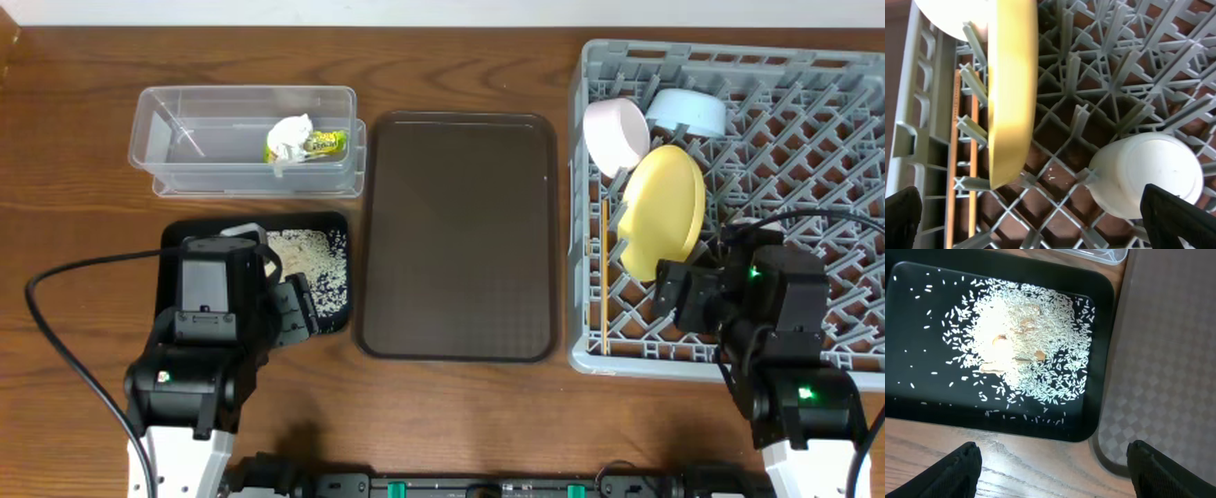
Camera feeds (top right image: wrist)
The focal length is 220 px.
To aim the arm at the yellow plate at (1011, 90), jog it 1 centimeter to the left and 4 centimeters up.
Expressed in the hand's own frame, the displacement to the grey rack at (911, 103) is 11 centimeters to the left, 0 centimeters up and 12 centimeters forward.
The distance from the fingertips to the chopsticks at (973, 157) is 18 centimeters.
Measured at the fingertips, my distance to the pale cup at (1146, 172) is 10 centimeters.
